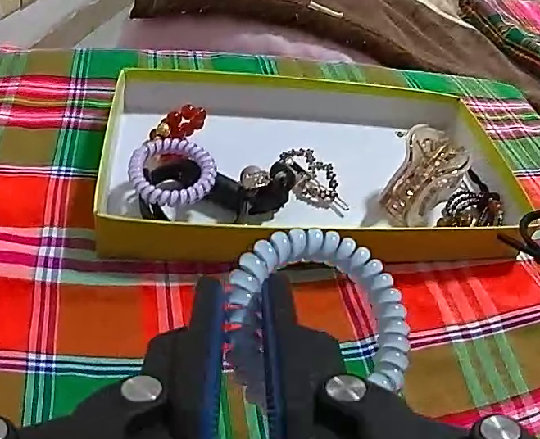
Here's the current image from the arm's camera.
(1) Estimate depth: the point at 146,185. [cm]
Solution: About 27.2 cm.
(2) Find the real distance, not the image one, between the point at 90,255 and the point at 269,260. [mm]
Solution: About 166 mm.
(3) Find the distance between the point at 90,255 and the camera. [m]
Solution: About 0.264 m.
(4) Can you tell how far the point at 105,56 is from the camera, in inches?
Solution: About 15.8 in.
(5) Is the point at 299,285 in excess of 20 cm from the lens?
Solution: Yep.
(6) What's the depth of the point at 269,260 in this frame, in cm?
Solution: About 13.0 cm.
